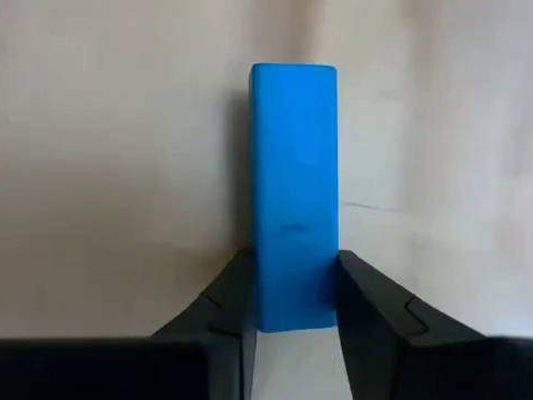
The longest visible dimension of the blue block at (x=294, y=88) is 73 millimeters.
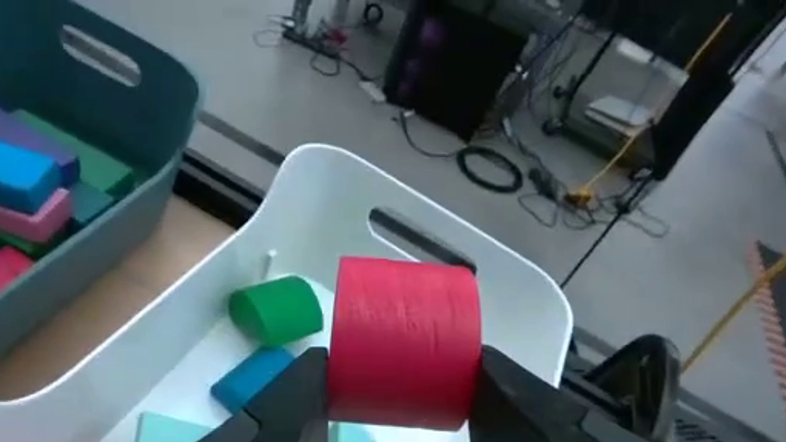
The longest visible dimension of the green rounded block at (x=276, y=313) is 41 millimeters.
